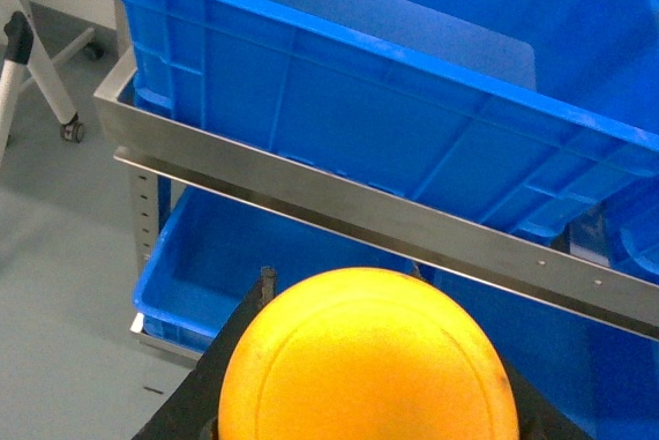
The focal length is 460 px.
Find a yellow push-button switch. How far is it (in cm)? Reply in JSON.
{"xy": [367, 364], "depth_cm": 6.5}
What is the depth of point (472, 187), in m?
0.379
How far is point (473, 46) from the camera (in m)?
0.569
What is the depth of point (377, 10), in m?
0.570
